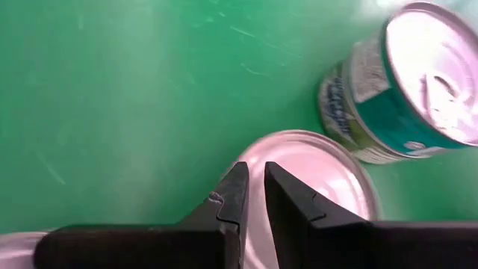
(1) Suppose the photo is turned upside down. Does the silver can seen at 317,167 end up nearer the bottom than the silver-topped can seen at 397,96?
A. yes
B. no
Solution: B
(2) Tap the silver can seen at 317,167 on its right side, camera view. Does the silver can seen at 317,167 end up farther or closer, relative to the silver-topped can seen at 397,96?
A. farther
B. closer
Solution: A
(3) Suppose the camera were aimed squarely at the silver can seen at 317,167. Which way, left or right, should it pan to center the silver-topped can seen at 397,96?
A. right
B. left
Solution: A
